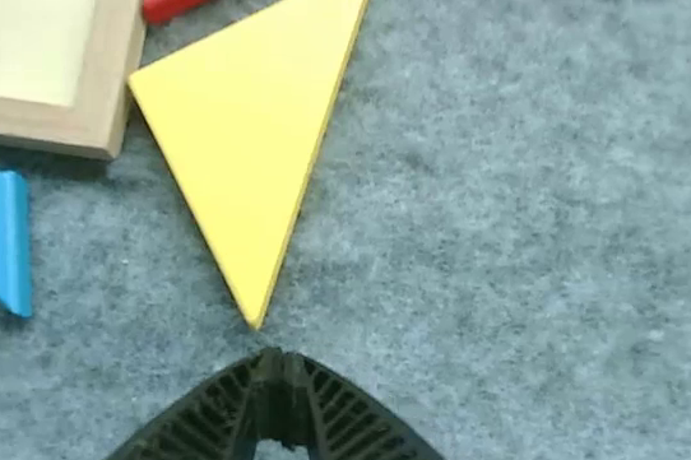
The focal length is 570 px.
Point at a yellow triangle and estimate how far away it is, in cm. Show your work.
Pixel: (237, 105)
Endpoints: (130, 83), (319, 145)
Apparent size = √((319 − 130)² + (145 − 83)²) = 199 px
True size ≈ 4.7 cm
Depth = focal length × true size / apparent size = 570 × 4.7 / 199 = 13.5 cm
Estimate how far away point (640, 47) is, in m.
0.152
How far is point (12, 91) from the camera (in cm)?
13.9
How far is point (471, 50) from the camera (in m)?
0.150
